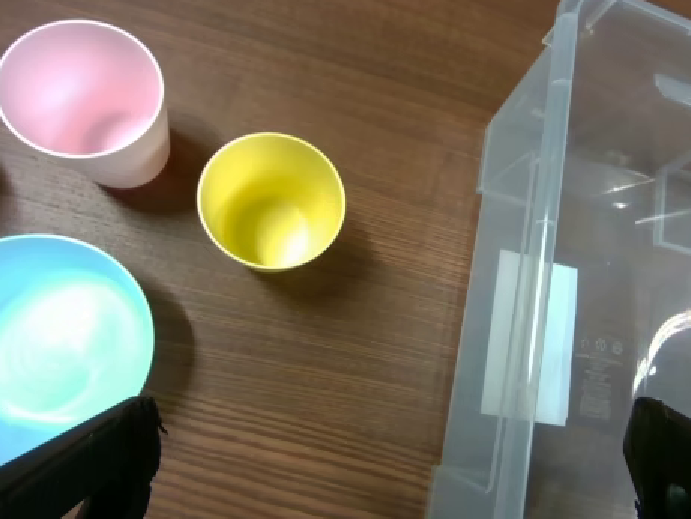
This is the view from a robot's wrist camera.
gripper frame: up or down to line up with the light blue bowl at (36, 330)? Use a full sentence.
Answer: In the gripper's frame, pointing straight at the light blue bowl at (36, 330) requires the gripper to move down.
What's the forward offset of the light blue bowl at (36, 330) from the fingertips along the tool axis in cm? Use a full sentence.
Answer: Depth-wise, along the approach, the light blue bowl lies in front of the fingers by 16.6 centimeters.
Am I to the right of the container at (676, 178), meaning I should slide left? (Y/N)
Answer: N
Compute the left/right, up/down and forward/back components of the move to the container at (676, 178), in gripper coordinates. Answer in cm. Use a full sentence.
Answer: The hand-frame displacement from the fingertips to the container at (676, 178) is 25.2 centimeters right, 6.2 centimeters down and 35.0 centimeters forward.
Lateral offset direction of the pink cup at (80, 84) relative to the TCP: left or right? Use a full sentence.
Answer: Relative to the end effector, the pink cup at (80, 84) falls on the left.
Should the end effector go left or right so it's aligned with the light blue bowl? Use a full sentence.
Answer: The side of the gripper that the light blue bowl is on is the left.
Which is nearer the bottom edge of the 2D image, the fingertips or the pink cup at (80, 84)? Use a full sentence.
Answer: The fingertips are nearer the bottom of the 2D image than the pink cup at (80, 84).
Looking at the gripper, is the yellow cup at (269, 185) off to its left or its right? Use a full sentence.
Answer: To line up with the yellow cup at (269, 185), the gripper must shift left.
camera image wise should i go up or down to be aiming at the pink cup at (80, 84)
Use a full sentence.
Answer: In the camera picture, the jaws need to travel toward the pink cup at (80, 84) by going up.
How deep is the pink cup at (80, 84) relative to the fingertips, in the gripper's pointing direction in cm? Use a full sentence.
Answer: Looking down the gripper's axis, the fingertips are behind the pink cup at (80, 84) by 22.9 centimeters.
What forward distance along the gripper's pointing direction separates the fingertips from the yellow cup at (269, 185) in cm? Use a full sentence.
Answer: The remaining forward travel before the fingers are even with the yellow cup at (269, 185) is 23.4 centimeters.
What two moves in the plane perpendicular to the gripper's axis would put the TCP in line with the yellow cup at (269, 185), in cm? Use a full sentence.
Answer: The sideways and vertical offset from the gripper's axis to the yellow cup at (269, 185) is 8.3 centimeters left and 3.1 centimeters down.
